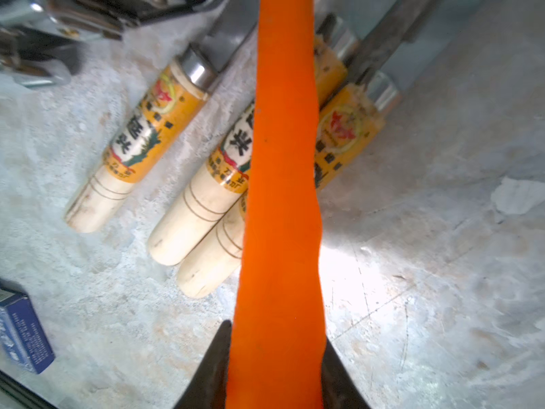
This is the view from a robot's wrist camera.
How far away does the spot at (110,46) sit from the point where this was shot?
It's 4.8 inches away.
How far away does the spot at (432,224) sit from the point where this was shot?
It's 4.0 inches away.
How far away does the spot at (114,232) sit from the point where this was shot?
It's 6.7 inches away.
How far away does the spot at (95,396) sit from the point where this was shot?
It's 10.9 inches away.
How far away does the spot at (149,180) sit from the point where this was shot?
It's 5.7 inches away.
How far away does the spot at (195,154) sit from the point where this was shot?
It's 5.0 inches away.
